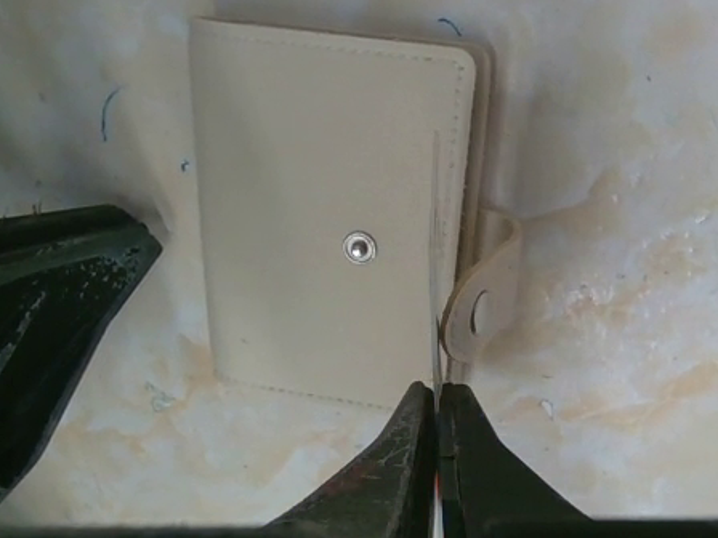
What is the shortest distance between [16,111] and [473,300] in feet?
0.51

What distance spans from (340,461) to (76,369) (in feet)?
0.28

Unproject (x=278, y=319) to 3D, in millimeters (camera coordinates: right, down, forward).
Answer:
(-22, 14, 201)

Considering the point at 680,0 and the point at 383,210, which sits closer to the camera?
the point at 680,0

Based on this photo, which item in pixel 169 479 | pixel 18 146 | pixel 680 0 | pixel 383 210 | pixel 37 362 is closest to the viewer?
pixel 680 0

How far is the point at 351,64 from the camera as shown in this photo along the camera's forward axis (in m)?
0.17

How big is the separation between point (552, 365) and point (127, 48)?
0.15m

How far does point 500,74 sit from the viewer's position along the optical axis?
0.17 metres

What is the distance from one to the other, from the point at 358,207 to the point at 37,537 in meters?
0.15

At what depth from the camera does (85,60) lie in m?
0.21

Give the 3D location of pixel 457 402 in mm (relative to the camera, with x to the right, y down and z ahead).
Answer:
(18, 24, 125)

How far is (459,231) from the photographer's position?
0.17 metres

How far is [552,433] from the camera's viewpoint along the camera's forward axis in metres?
0.20

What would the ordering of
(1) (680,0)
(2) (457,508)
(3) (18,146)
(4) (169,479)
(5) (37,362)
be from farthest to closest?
(4) (169,479), (3) (18,146), (5) (37,362), (1) (680,0), (2) (457,508)

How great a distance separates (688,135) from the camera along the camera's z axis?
0.16m

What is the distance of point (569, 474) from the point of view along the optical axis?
0.20 meters

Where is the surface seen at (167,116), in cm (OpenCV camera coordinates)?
(-5.4, -4.4, 21.1)

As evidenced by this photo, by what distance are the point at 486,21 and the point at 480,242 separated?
0.179 feet

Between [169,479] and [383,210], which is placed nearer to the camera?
[383,210]

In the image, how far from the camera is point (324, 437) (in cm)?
23.5

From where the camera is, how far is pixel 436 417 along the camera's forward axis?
0.12 meters

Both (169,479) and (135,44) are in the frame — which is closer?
(135,44)

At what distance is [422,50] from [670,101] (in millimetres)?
59
